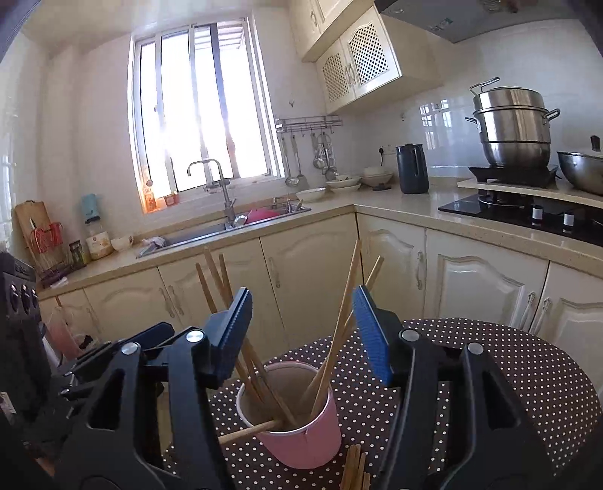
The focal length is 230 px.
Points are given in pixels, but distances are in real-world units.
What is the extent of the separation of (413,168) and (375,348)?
3.269ft

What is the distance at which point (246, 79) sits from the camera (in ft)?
4.285

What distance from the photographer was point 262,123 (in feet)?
4.547

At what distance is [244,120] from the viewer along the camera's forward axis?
4.474 ft

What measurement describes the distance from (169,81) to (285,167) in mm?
1035

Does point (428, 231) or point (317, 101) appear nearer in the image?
point (428, 231)

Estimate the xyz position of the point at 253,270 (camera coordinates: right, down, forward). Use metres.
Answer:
(-0.187, 0.144, 0.873)

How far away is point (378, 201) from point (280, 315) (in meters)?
0.632

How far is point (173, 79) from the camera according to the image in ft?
3.700

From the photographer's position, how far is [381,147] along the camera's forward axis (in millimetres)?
1470

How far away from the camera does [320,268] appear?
968mm

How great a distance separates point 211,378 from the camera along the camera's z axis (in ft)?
0.198

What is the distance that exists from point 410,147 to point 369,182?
0.495 m

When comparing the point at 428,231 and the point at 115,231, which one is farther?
the point at 115,231

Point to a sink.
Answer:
[226, 230]

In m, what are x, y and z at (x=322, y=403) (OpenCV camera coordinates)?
(0.015, 0.130, 0.142)

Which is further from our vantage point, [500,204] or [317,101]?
[317,101]

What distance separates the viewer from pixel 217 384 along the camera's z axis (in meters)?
0.061
